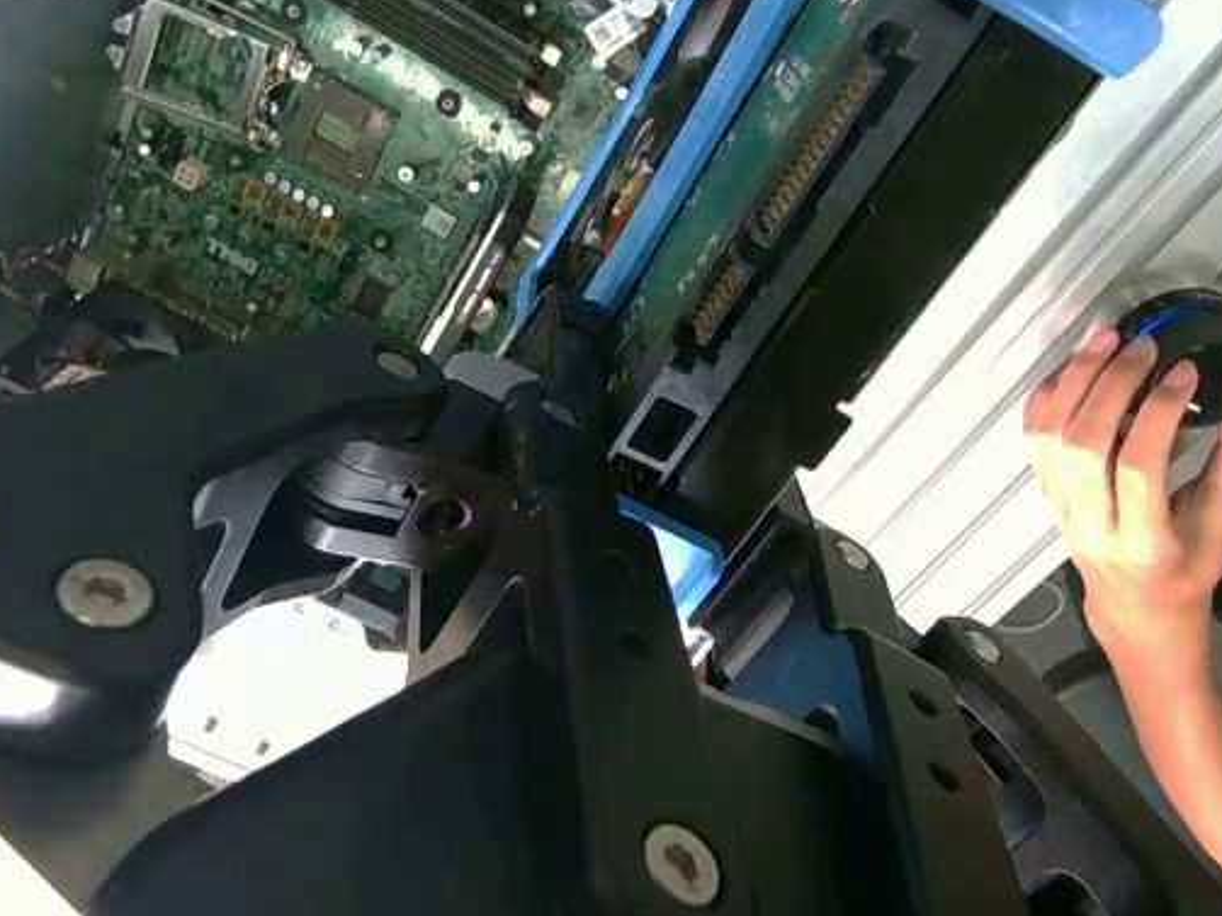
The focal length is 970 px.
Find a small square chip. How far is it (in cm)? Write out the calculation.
Position in the image: (338, 129)
Edges: (296, 107), (379, 153)
Apparent span = sqrt((379 - 296)**2 + (153 - 107)**2) = 95 px
Real span ~ 4.1 cm
Depth = focal length * real span / apparent span = 970 * 4.1 / 95 = 41.9 cm
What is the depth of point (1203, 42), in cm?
40.2
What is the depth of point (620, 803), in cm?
6.6
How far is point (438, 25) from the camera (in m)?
0.402
